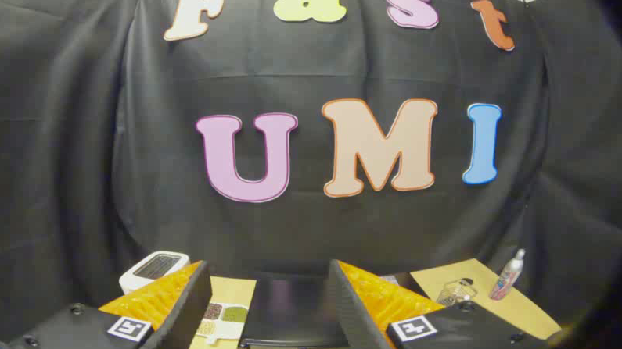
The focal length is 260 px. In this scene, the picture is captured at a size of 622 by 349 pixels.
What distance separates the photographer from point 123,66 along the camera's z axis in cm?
62.6

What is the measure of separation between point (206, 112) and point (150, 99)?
209 millimetres

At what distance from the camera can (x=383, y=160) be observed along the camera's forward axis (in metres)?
0.72

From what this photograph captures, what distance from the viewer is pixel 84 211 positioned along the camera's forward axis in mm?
565

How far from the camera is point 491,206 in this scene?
0.76 metres

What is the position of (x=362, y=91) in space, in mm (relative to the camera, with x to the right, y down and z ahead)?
(151, -265, 682)

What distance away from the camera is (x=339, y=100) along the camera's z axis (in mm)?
684

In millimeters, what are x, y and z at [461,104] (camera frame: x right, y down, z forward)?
(491, -247, 693)

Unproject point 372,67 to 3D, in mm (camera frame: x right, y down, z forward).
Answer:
(187, -352, 672)

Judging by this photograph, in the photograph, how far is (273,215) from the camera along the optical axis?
0.74 meters

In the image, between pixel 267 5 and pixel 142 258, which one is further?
pixel 142 258

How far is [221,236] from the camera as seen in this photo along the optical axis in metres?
0.75

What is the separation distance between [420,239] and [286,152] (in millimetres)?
540

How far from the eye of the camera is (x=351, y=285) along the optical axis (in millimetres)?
115

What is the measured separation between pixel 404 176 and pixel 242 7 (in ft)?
2.60

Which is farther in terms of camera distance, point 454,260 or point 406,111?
point 454,260

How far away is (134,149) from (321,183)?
0.61 meters

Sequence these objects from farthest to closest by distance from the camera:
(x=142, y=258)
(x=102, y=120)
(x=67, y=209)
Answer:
(x=142, y=258)
(x=102, y=120)
(x=67, y=209)

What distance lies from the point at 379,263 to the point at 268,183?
0.47 meters

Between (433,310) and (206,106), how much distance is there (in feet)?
2.48

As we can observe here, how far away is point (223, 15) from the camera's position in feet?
2.07

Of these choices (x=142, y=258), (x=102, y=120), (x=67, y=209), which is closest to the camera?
(x=67, y=209)
